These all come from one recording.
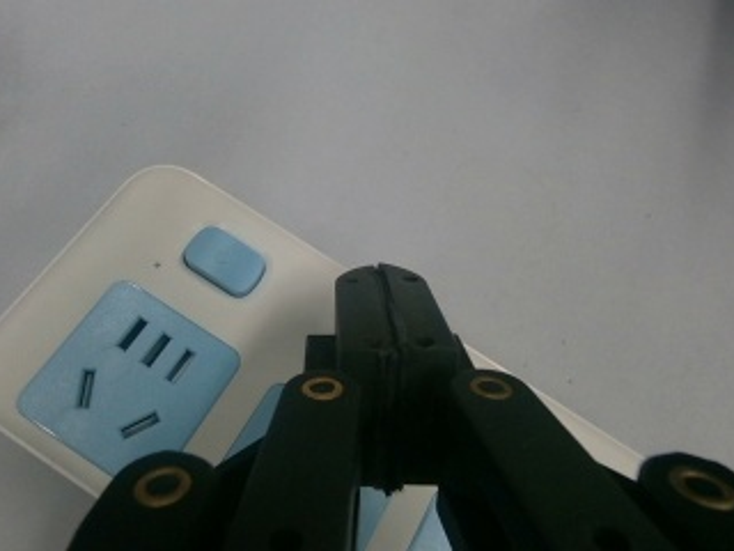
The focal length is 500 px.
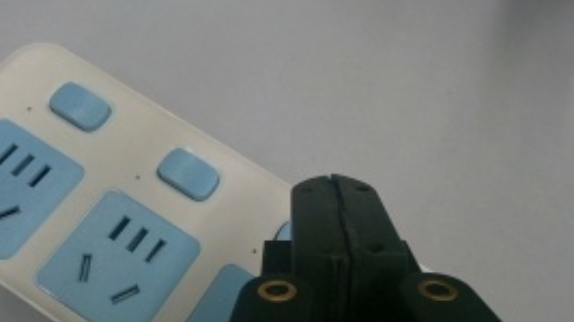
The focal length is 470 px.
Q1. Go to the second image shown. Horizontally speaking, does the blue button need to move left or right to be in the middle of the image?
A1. right

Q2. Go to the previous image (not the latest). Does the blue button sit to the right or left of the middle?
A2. left

